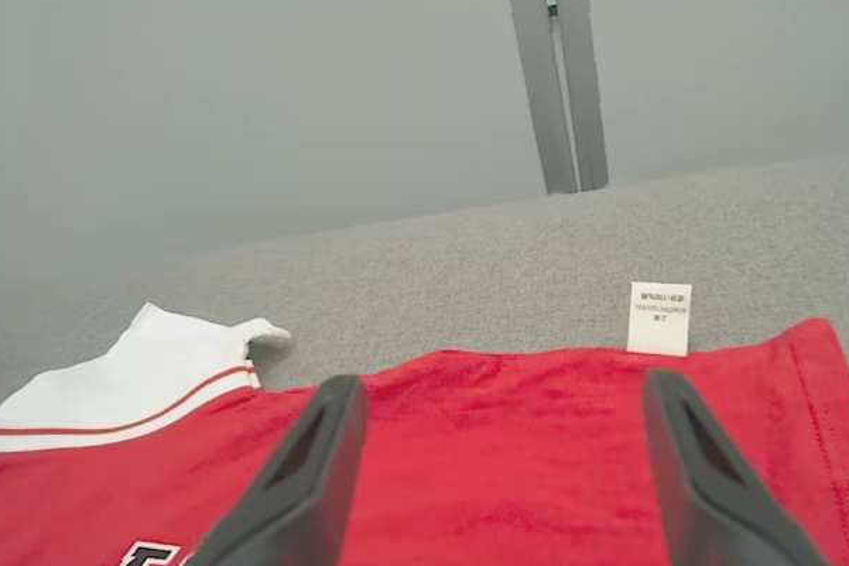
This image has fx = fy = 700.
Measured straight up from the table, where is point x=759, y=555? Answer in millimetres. 133 millimetres
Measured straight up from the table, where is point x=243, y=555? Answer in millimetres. 143 millimetres
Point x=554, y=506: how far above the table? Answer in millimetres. 0 millimetres
